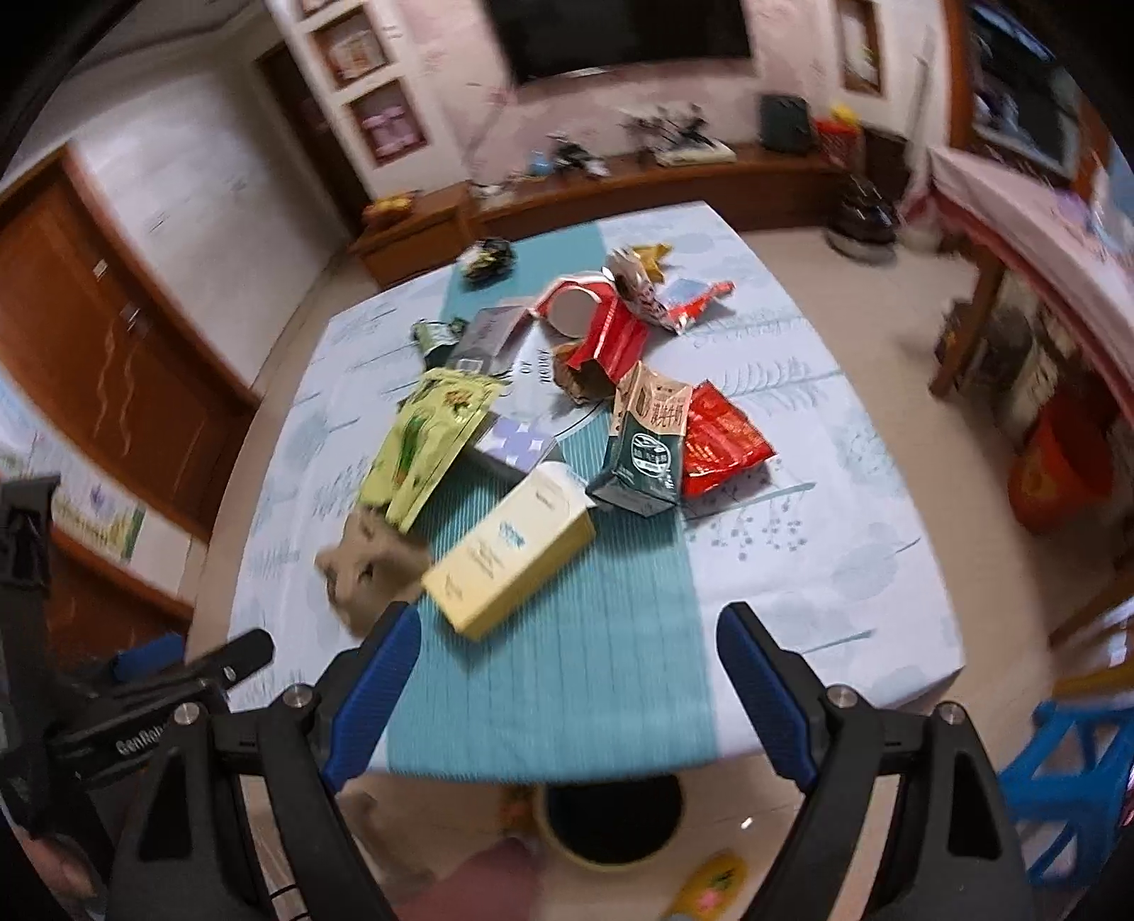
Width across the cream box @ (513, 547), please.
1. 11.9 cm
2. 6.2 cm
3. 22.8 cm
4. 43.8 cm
2.
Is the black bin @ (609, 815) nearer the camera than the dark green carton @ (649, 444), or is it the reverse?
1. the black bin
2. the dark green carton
2.
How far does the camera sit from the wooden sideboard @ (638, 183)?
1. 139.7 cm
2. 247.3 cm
1.
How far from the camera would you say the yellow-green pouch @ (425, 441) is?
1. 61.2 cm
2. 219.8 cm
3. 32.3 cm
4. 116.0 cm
3.
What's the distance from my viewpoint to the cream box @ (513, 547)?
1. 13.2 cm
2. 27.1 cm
2.
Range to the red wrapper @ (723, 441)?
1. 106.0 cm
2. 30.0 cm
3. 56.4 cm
2.
